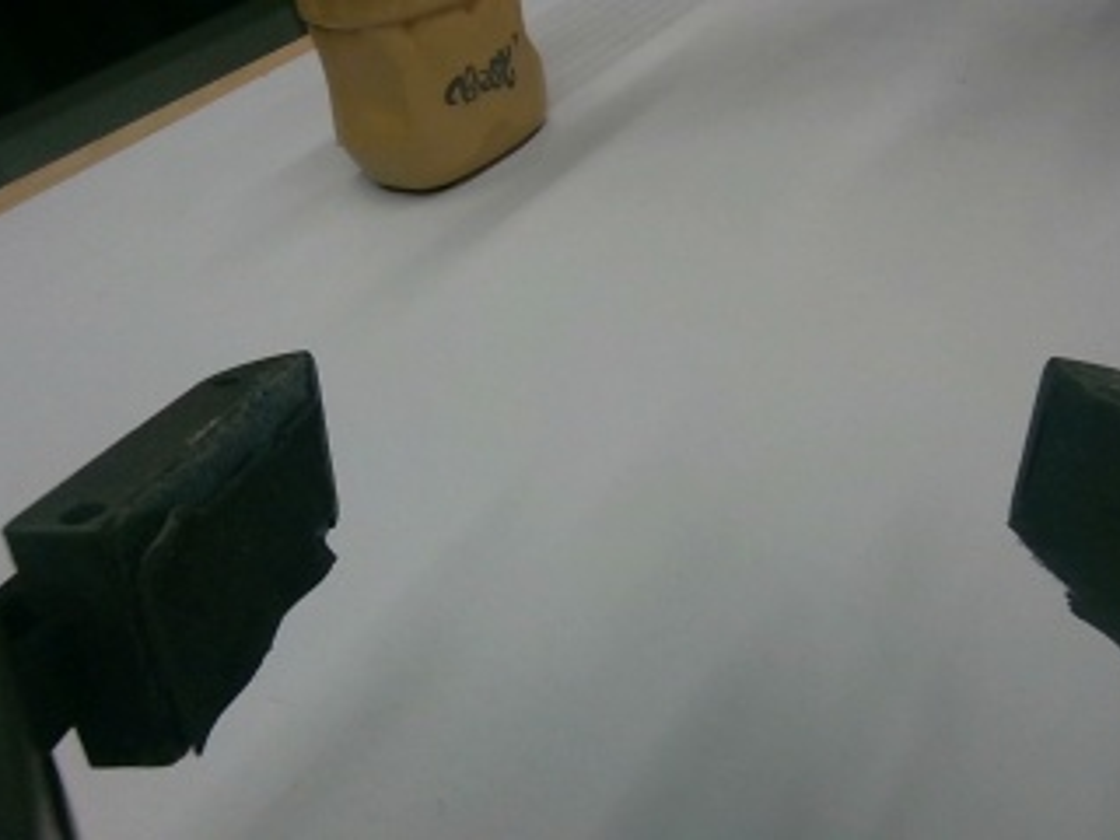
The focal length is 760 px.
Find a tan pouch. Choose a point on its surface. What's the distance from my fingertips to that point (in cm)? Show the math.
Where the fingertips would meet: at (653, 387), depth ≈ 10.8 cm
Tan pouch: at (432, 64), depth ≈ 25.9 cm
Ahead = object depth − fingertip depth = 25.9 − 10.8 = 15.1 cm
Right of the fingertips ≈ -6.9 cm
Down from the fingertips ≈ -11.7 cm
Total distance = √(ahead² + right² + down²) = √(15.1² + (-6.9)² + (-11.7)²) = 20.3 cm
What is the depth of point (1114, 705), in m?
0.126
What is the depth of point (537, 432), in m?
0.193
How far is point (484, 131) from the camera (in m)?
0.283
